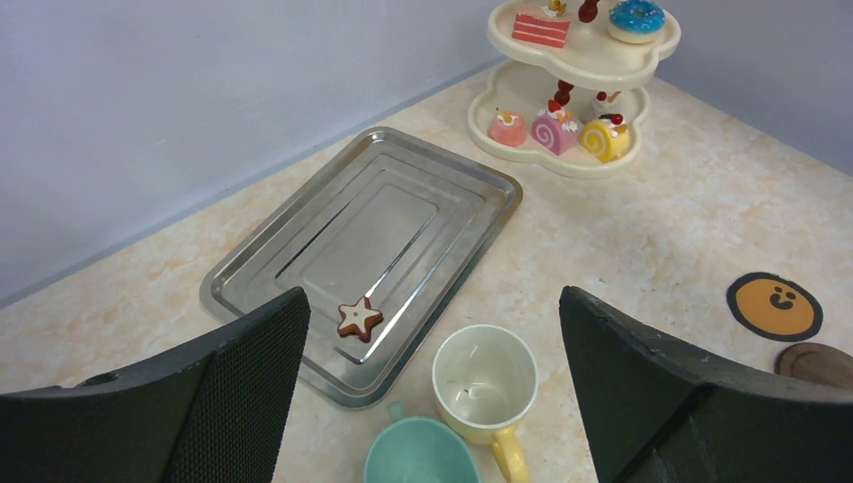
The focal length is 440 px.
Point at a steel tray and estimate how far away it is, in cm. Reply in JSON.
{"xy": [302, 242], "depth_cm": 53.7}
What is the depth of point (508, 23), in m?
0.549
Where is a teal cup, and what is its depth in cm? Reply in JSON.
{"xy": [417, 458], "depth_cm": 36.5}
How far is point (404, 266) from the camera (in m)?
0.511
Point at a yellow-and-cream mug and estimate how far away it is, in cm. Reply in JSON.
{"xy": [485, 377], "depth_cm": 40.0}
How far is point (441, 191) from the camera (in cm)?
57.8
